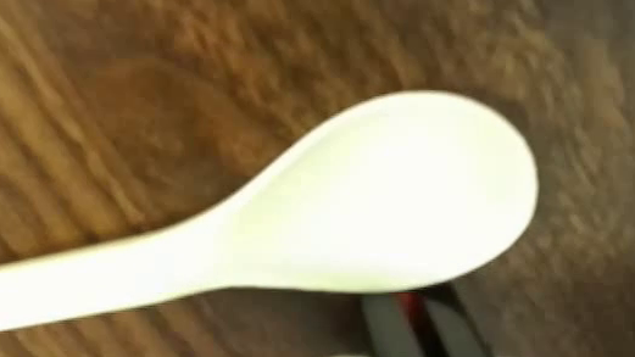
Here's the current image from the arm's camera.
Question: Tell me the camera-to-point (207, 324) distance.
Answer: 17 cm.

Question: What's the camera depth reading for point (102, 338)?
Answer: 16 cm.

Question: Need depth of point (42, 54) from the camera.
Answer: 14 cm.

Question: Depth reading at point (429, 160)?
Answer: 15 cm.

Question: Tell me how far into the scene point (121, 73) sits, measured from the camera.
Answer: 14 cm.

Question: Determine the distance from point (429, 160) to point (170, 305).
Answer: 5 cm.

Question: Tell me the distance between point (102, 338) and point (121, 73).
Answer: 5 cm.

